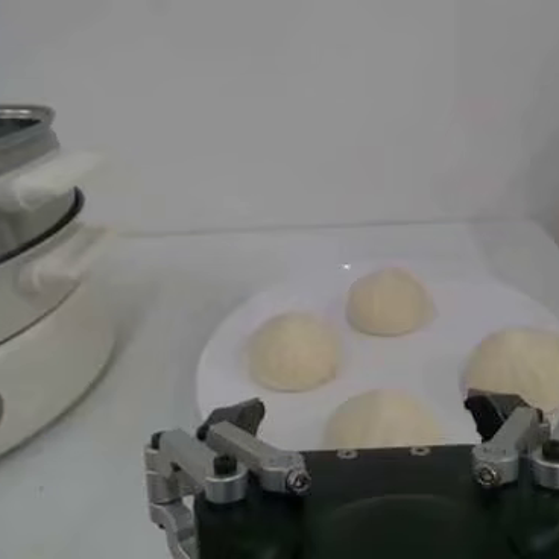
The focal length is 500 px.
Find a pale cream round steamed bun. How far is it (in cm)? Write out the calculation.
Location: (293, 347)
Opposite edges: (249, 352), (341, 352)
Apparent size = 341 - 249 = 92 px
Physical size ≈ 8.1 cm
Depth = focal length * physical size / apparent size = 500 * 8.1 / 92 = 44.0 cm
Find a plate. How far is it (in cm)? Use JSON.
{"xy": [415, 363], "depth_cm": 43.9}
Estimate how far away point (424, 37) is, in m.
0.608
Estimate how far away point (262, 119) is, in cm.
65.8
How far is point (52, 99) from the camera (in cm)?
64.1
